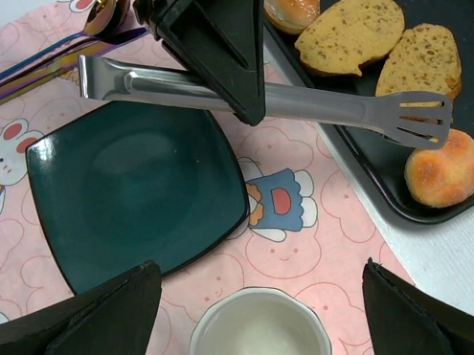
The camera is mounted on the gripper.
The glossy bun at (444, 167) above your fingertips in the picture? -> Yes.
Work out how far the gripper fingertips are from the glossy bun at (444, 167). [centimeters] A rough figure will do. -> 23 centimetres, roughly.
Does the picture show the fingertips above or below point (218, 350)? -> In the picture, the fingertips are above point (218, 350).
